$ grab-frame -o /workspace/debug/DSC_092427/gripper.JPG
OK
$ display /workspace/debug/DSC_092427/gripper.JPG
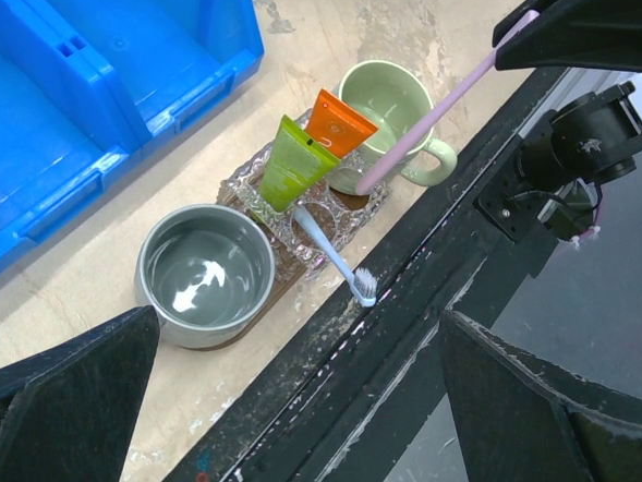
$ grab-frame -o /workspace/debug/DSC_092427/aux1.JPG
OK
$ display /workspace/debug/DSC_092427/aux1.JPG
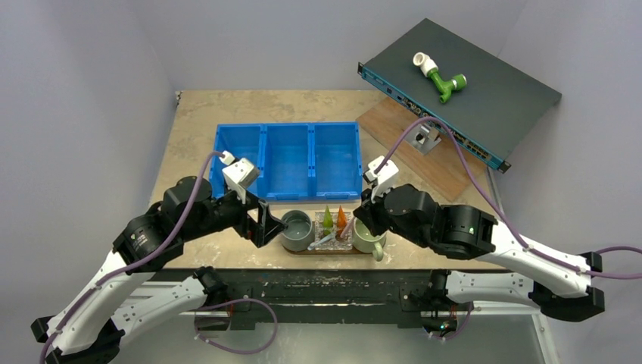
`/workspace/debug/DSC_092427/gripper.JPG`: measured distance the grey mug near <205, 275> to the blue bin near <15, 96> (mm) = 237
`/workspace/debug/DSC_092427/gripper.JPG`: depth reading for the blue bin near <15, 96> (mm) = 416
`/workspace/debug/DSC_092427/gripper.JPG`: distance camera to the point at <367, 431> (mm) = 433
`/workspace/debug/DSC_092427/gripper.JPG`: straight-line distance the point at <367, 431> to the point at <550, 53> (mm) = 346
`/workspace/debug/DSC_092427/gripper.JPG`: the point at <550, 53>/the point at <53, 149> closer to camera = point at <550, 53>
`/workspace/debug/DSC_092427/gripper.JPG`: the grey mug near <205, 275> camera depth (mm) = 396
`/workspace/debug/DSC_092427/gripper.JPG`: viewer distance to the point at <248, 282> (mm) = 382
